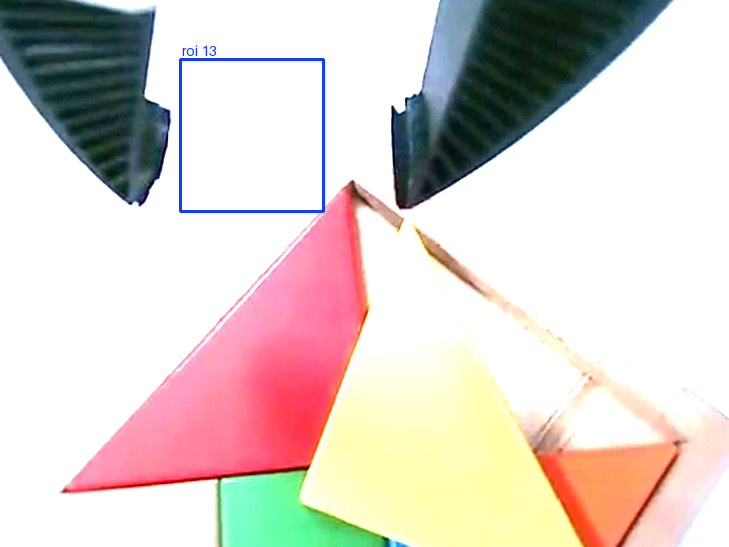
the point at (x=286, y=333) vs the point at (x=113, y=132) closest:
the point at (x=113, y=132)
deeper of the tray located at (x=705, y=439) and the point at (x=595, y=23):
the tray located at (x=705, y=439)
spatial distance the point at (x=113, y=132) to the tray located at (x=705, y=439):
0.146 metres
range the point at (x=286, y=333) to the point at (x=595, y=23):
0.101 metres
